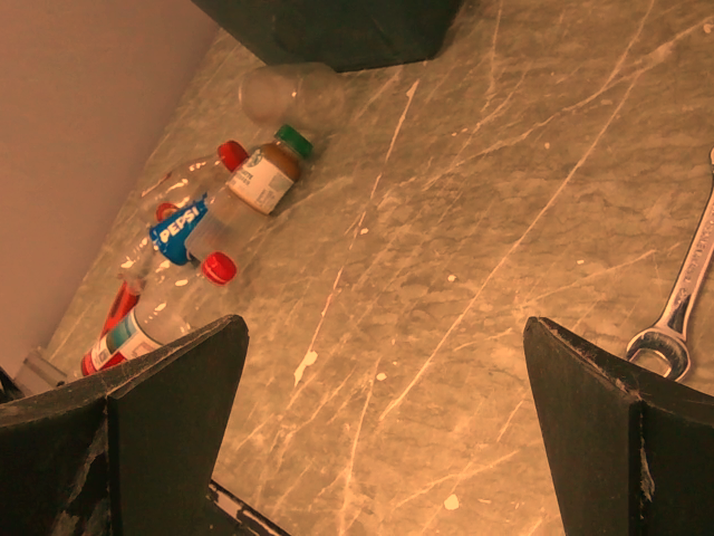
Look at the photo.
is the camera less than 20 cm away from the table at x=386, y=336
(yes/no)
no
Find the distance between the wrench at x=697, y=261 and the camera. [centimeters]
27.3 cm
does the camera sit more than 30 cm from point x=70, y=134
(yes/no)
yes
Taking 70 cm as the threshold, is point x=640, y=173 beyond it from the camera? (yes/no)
no
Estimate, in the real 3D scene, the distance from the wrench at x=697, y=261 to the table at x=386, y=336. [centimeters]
22.6 cm
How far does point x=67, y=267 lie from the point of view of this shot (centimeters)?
77.1 cm
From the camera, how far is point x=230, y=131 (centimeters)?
69.4 cm
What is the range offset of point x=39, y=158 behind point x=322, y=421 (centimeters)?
33.0 cm
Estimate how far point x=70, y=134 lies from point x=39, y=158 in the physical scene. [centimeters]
5.5 cm
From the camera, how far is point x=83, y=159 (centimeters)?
76.7 cm
